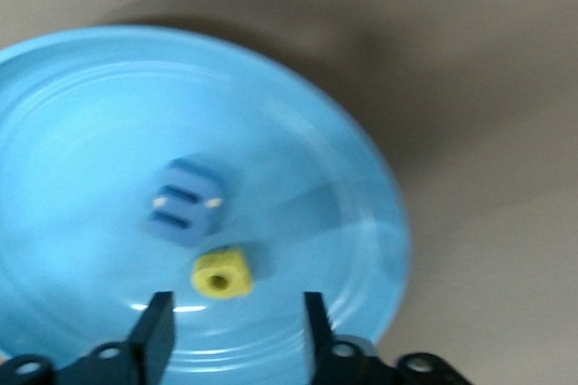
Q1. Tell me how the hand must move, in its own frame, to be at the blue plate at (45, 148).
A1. Left: 77 mm, up: 65 mm and forward: 8 mm

